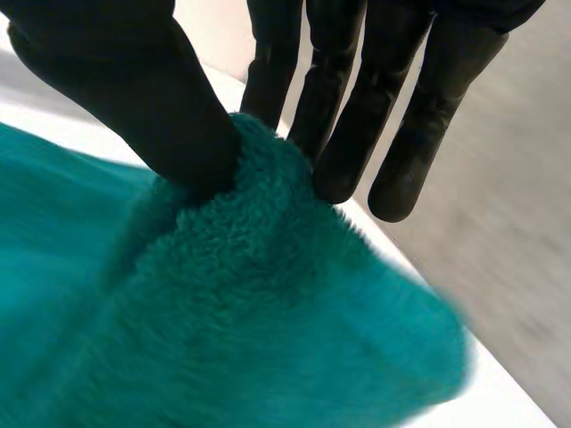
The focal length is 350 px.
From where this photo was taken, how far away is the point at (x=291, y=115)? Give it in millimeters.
The camera is 806 mm from the point at (x=291, y=115).
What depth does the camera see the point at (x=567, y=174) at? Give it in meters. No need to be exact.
It's about 0.48 m away.
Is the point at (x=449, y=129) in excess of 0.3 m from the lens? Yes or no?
Yes.
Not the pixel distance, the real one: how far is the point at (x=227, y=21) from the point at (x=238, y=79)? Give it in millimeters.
It's about 141 mm.
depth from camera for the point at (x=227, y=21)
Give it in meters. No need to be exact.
It's about 0.75 m away.
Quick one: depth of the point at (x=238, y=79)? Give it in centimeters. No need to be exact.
I'd estimate 86 cm.
